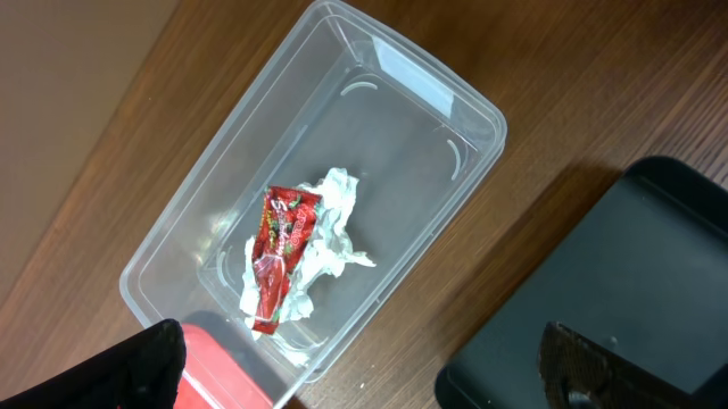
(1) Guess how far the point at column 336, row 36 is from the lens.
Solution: Approx. 33.6 centimetres
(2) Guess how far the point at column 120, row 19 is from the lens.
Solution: Approx. 38.8 centimetres
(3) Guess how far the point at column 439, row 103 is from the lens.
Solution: Approx. 32.0 centimetres
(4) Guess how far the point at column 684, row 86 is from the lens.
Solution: Approx. 30.8 centimetres
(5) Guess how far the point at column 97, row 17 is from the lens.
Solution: Approx. 37.0 centimetres
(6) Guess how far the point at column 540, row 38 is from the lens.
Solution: Approx. 33.9 centimetres
